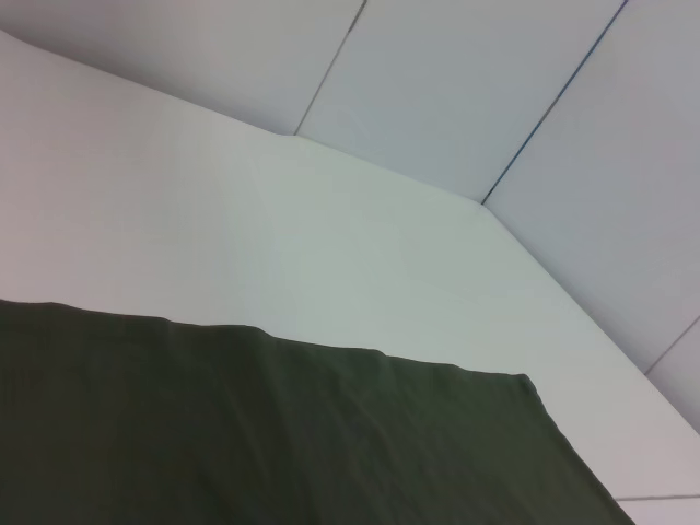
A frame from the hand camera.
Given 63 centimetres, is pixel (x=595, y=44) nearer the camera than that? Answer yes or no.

no

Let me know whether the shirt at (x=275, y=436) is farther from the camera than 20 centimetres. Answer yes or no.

yes

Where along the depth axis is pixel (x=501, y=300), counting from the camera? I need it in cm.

about 82.7 centimetres

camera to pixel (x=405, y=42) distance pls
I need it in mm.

about 904 millimetres

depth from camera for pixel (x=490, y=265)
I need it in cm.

about 90.9 centimetres

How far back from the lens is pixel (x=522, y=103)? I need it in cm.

about 105.1 centimetres

